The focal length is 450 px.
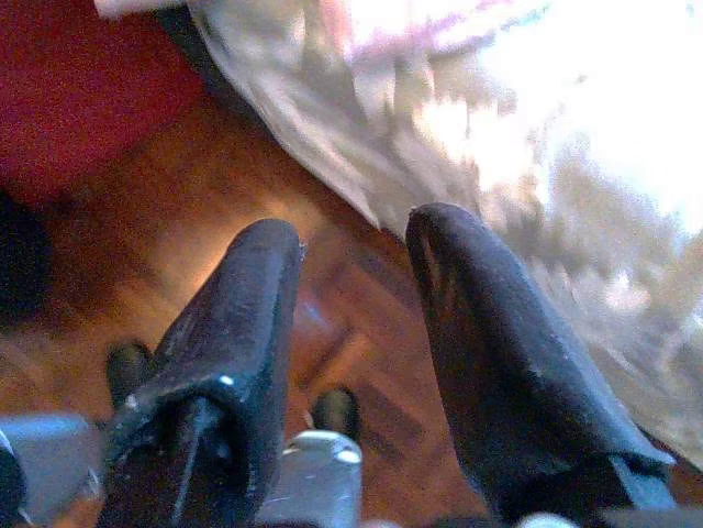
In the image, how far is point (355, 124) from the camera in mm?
341

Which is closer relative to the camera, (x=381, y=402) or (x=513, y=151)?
(x=513, y=151)

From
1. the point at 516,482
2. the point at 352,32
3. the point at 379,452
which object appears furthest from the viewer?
the point at 379,452

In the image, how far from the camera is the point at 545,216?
0.988 feet

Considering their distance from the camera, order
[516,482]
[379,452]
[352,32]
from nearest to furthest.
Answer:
[516,482] → [352,32] → [379,452]

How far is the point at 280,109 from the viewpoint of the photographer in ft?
1.291

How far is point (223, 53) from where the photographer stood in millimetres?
369

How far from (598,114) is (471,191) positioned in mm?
92

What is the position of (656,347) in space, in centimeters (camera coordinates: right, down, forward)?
(24.4, 6.9, 34.4)

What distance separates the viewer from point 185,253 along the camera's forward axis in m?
0.684

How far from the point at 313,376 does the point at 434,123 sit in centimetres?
48.6

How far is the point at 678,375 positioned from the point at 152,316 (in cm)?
65.7

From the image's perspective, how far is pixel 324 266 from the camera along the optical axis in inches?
27.01

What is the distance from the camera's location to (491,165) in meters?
0.297

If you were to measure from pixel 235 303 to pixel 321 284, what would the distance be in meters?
0.623

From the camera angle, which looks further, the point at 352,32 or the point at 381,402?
the point at 381,402

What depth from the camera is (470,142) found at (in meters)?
0.294

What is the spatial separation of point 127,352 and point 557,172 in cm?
62.5

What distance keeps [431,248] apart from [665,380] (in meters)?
0.410

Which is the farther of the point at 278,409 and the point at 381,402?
the point at 381,402

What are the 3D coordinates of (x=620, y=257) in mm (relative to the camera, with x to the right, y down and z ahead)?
(185, -1, 295)

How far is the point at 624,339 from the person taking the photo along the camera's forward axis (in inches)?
14.06

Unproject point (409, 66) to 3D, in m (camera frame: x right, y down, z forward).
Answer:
(0.039, -0.123, 0.277)
